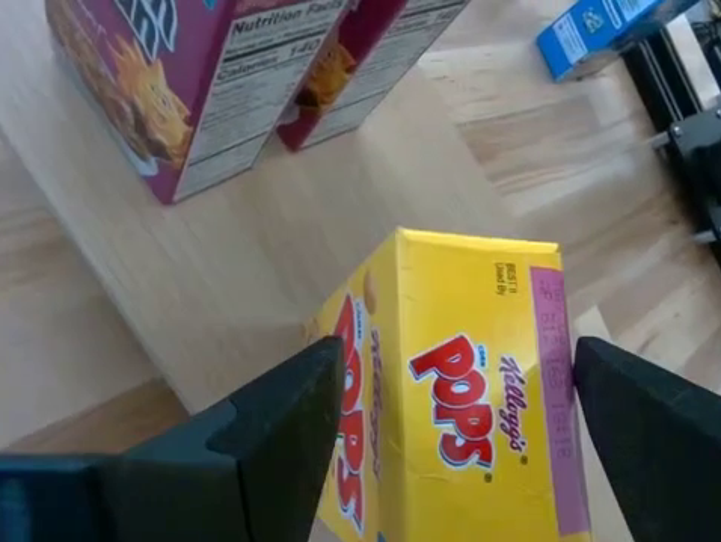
**Estimate the distance between the fingertips and the pink Raisin Bran cereal box at (189, 65).
A: 16.0 in B: 4.0 in C: 31.9 in D: 8.0 in**
B

**vertical offset, wrist-cam image, gripper line to the blue box at (602, 24)
A: down 4.3 in B: up 4.3 in**
B

**What lateral offset separates the blue box at (602, 24) from the gripper's fingertips?
A: right 5.1 in B: left 5.1 in**
A

